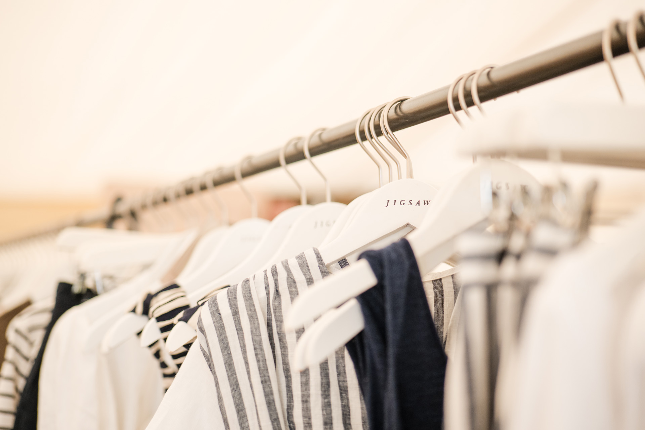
Query: Give the depth of the metal hanger hook at pixel (609, 53) relative to the camera.
a: 669 mm b: 1782 mm c: 410 mm d: 1092 mm
Result: c: 410 mm
Query: I'm wondering how far the white wooden hanger at pixel (425, 249) is from the metal hanger hook at pixel (609, 53).
a: 209 mm b: 118 mm
Result: a: 209 mm
Query: How far does the camera sit from the white wooden hanger at pixel (425, 249)?
a: 453 mm b: 936 mm c: 1934 mm
Result: a: 453 mm
Query: Quick sanity check: pixel (168, 306) more than 300 mm out from the camera?
a: No b: Yes
Result: b: Yes
Query: What's the camera depth reading for pixel (600, 290)?
a: 670 mm b: 319 mm
Result: b: 319 mm
